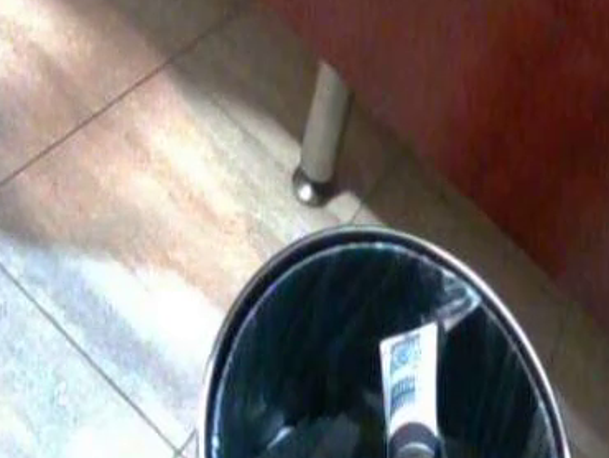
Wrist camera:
Check whether the distance from the camera to pixel [543, 249] exceeds 0.24 meters. Write 1 for yes and 0 for no. 1
Check whether the distance from the camera to pixel [567, 25] is below 0.6 meters. Write 1 for yes and 0 for no. 1
At what distance from the camera does pixel [502, 58] appear? 0.444 meters or so.
How far away from the viewer does pixel [563, 196] sit? Close to 0.459 meters.
I'd like to know the distance between pixel [567, 25] and pixel [543, 249]. approx 0.167 meters
the depth at pixel [451, 201]? I'd say 0.798 meters.
What depth would a depth sensor at the camera report for pixel [247, 180]? Depth: 0.803 meters.
What distance separates pixel [274, 139] from the camera? That's 0.839 meters.
